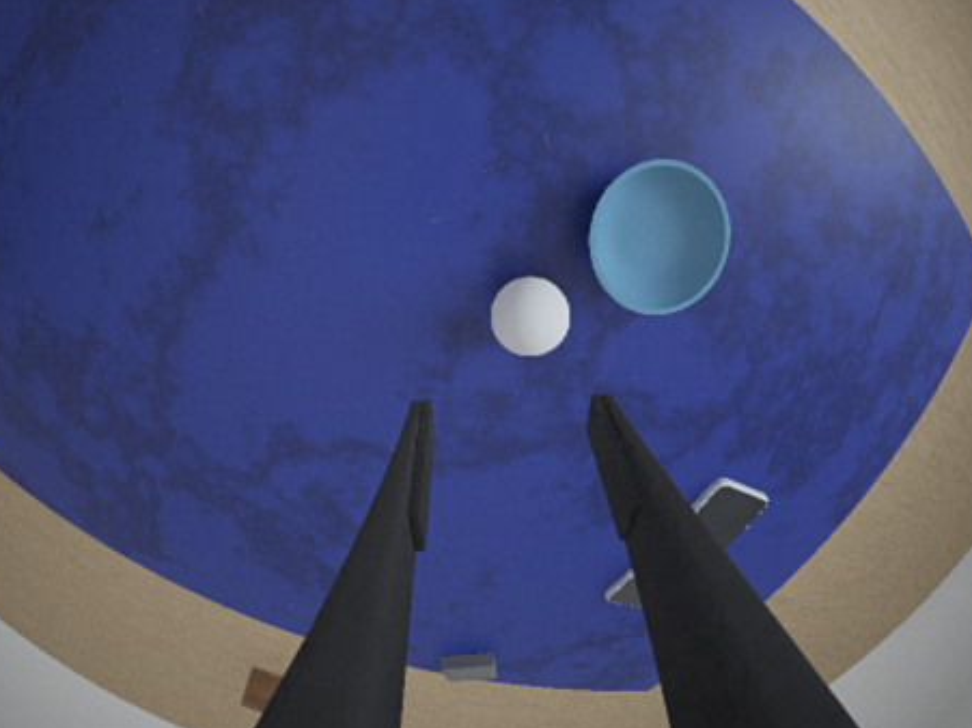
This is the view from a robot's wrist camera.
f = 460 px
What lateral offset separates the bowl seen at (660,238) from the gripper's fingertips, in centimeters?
Right 9.5 centimeters

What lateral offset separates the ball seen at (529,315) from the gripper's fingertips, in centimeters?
Right 1.8 centimeters

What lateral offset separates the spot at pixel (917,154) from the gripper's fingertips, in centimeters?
Right 32.9 centimeters

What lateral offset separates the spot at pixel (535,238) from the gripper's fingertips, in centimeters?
Right 2.5 centimeters

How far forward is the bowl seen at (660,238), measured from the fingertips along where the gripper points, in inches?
Roughly 5.4 inches

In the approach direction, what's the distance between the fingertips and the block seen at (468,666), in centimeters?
Roughly 8.6 centimeters

